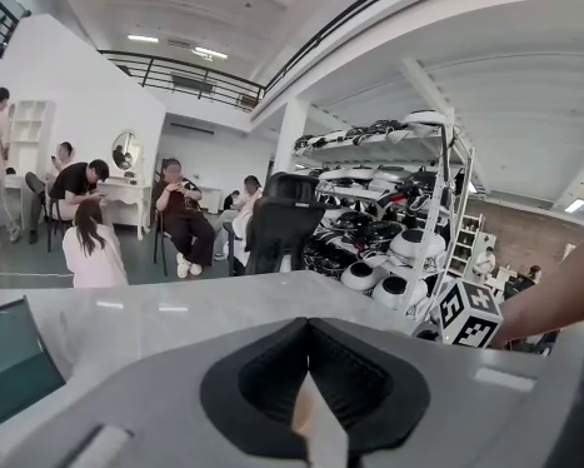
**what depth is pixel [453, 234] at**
1.16 metres.

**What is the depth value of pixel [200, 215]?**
1.95 metres.

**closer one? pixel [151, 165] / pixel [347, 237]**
Pixel [347, 237].

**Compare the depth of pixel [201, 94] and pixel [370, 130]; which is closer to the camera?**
Pixel [370, 130].

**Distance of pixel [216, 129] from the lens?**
4.83 metres.

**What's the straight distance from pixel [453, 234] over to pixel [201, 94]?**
5.72 metres.

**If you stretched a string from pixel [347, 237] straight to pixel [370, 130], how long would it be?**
0.87 metres.

